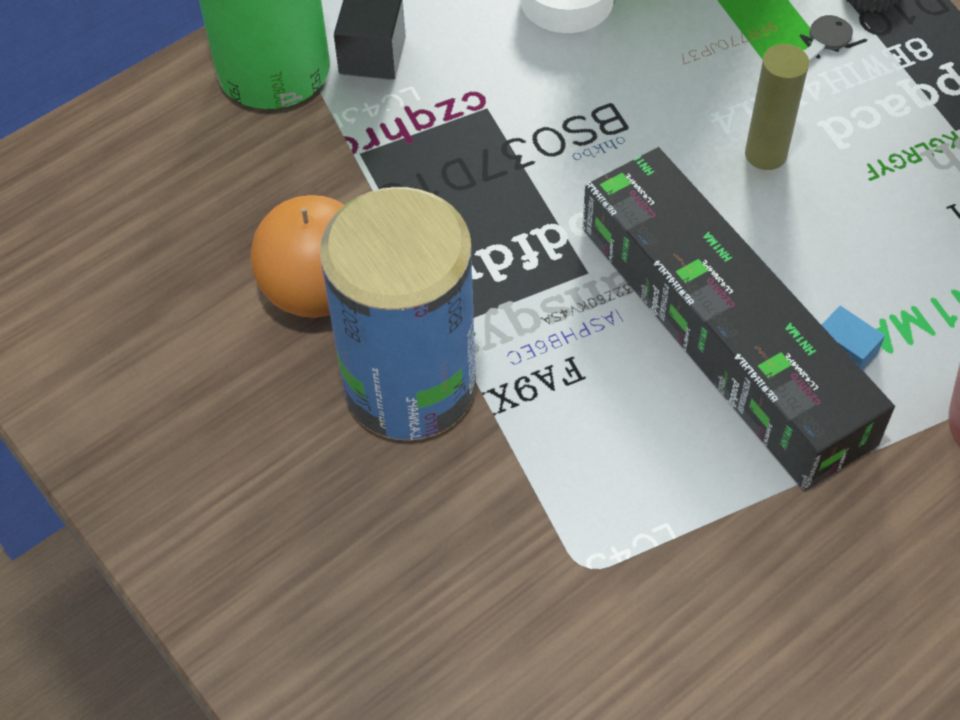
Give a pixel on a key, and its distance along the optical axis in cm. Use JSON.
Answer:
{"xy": [828, 34], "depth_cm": 89.1}

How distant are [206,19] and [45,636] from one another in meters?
1.028

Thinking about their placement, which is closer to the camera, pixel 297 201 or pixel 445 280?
pixel 445 280

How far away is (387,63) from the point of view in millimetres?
870

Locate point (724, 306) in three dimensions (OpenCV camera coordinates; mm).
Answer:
(119, -26, 746)

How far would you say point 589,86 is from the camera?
0.876 meters

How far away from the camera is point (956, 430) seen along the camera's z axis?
2.433 ft

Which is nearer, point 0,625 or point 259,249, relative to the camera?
point 259,249

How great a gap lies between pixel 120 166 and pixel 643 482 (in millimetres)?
343

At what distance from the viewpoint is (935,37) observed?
0.892 meters

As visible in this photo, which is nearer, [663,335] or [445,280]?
[445,280]

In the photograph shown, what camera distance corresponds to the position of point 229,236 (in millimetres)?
823

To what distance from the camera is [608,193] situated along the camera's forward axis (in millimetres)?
784

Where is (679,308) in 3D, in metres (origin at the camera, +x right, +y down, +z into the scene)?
(0.099, -0.025, 0.759)

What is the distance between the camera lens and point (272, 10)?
2.631 feet

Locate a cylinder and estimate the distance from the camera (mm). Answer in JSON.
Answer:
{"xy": [776, 106], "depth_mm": 798}

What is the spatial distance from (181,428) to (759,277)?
0.968 ft

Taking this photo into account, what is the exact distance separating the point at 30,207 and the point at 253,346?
158 mm

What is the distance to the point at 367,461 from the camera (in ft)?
2.453
